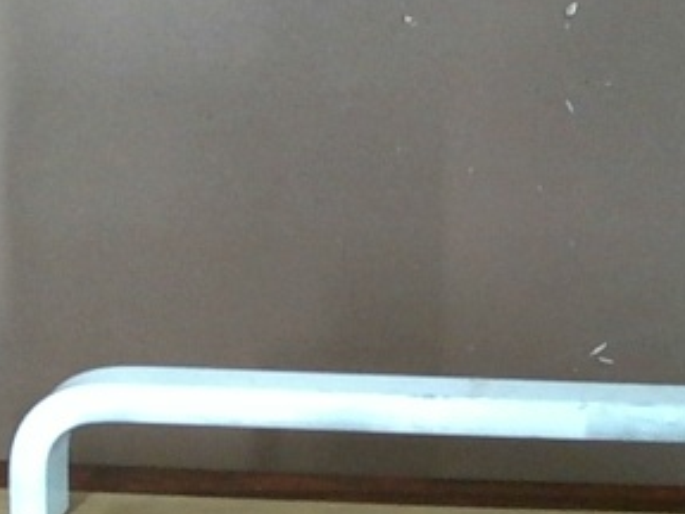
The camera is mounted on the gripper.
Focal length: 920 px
Prompt: closer one? the spot at pixel (607, 120) / the spot at pixel (514, 417)
Use a full sentence.
Response: From the camera's viewpoint, the closer of the spot at pixel (607, 120) and the spot at pixel (514, 417) is the spot at pixel (514, 417).

Prompt: Which object lies further away from the lens, the spot at pixel (374, 120) or the spot at pixel (293, 512)? Use a full sentence.
Response: From the camera's viewpoint, the farther of the spot at pixel (374, 120) and the spot at pixel (293, 512) is the spot at pixel (374, 120).

Prompt: Not the pixel distance, the real one: how far is the spot at pixel (374, 120) from the spot at pixel (607, 120)? Roughly is fine. Use a full sentence.
Response: The 3D distance between the spot at pixel (374, 120) and the spot at pixel (607, 120) comes to 80 millimeters.

Prompt: Find the depth of the spot at pixel (469, 331). Roughly is fine. Use a full sentence.
Response: The camera sees the spot at pixel (469, 331) at a depth of 332 millimeters.

Prompt: Is the camera more than 200 millimeters away from the spot at pixel (567, 279)?
Response: Yes

Prompt: Estimate depth: the spot at pixel (250, 29). Roughly is fine. Use a full sentence.
Response: In camera coordinates, the spot at pixel (250, 29) has a depth of 314 millimeters.

